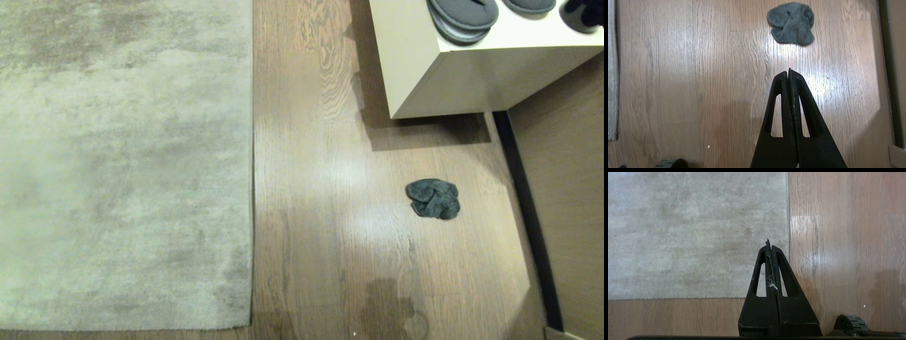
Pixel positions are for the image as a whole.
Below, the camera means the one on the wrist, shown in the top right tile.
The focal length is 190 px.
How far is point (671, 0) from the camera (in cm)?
65.6
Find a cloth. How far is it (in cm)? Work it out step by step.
Position in the image: (791, 23)
Edge pixels: (768, 23), (813, 24)
Size in the image = sqrt((813 - 768)^2 + (24 - 23)^2) = 45 px
Physical size ≈ 14.7 cm
Distance = focal length * physical size / size in the image = 190 * 14.7 / 45 = 62.1 cm
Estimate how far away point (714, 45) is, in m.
0.638
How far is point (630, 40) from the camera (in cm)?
64.9
